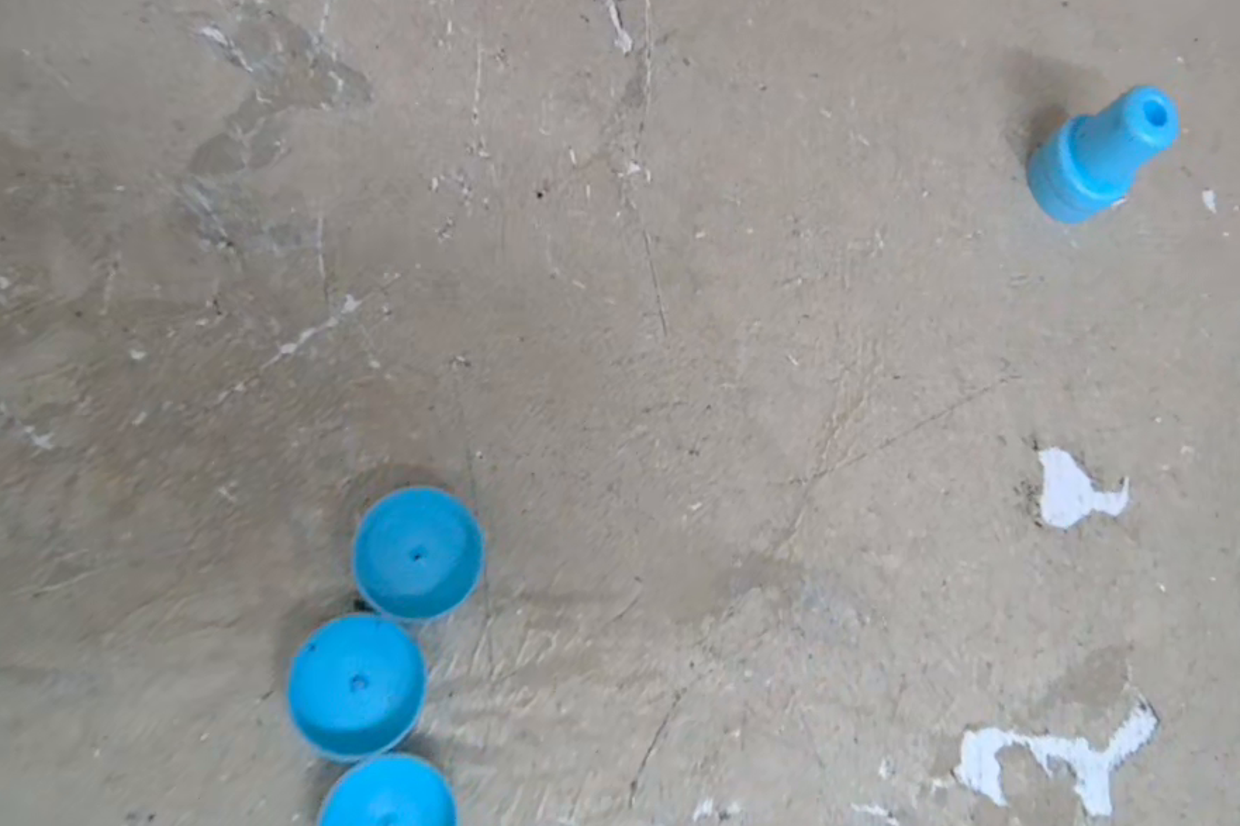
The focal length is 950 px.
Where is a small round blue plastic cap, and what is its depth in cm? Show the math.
Position in the image: (415, 541)
Edge pixels: (353, 554), (483, 554)
Span in pixels = 483 - 353 = 130 px
Real span ≈ 2.6 cm
Distance = focal length * real span / span in pixels = 950 * 2.6 / 130 = 19.0 cm
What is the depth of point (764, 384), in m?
0.239
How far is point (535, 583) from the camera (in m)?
0.211
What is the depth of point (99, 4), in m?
0.208
